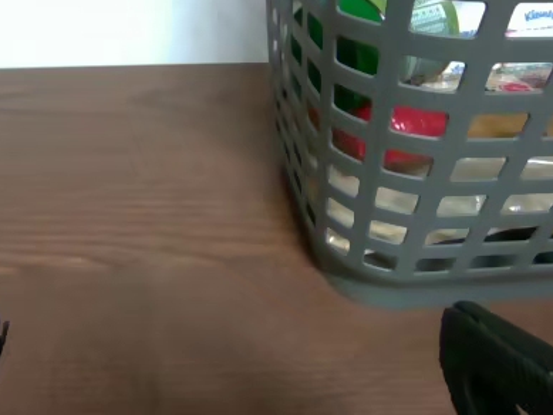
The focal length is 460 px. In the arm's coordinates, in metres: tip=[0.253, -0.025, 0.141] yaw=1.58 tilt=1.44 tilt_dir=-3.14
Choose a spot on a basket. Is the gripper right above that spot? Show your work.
Basket: pixel (471, 44)
Where the gripper would land: below the picture
Offset right in the picture ≈ 0.091 m
Offset up in the picture ≈ 0.101 m
Picture right, in the arm's axes = (cos(yaw), sin(yaw)) = (cos(1.58), sin(1.58)) = (-0.009, 1.000)
Picture up, in the arm's axes = (-sin(yaw), cos(yaw)) = (-1.000, -0.009)
Move = offset right · picture right + offset up · picture up = 0.091 · (-0.009, 1.000) + 0.101 · (-1.000, -0.009) = (-0.102, 0.090) m
New position = tip + move = (0.253, -0.025) + (-0.102, 0.090) = (0.151, 0.065) m
Length of the move = √((-0.102)² + 0.090²) = 0.136 m
Lined up (within 0.02 m)? 0.136 ≥ 0.02, so no
